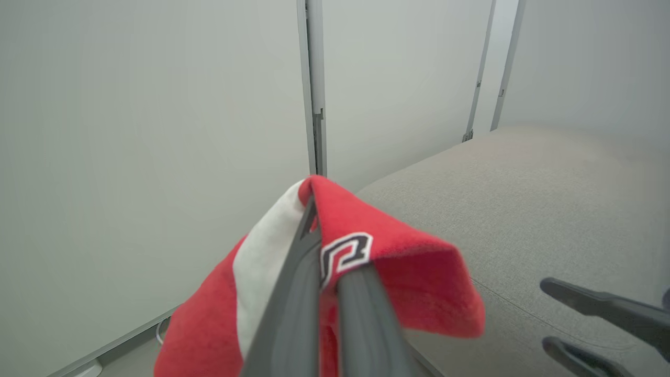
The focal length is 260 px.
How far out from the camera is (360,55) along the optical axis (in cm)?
74.2

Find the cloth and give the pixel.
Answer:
(419,272)

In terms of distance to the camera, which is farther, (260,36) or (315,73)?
(315,73)

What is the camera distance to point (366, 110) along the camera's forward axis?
2.756ft

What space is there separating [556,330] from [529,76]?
125.7 centimetres

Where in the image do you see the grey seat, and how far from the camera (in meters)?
(524, 199), 0.548 meters

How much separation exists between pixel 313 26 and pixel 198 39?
279mm

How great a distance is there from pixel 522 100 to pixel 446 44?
1.891ft

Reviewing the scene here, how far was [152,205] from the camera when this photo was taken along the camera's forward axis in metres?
0.549

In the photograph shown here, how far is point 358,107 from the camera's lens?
81.2 cm

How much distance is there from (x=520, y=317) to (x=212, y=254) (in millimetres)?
686

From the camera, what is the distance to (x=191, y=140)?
55.2cm

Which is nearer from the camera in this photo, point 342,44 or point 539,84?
point 342,44

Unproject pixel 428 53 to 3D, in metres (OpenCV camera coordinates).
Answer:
(0.340, -0.464, 0.904)

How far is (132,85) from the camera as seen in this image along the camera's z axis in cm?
45.3

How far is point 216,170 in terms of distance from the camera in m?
0.613

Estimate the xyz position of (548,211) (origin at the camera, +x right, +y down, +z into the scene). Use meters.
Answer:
(0.439, 0.061, 0.506)

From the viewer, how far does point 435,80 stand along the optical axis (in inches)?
38.81

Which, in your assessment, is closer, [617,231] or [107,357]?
[617,231]
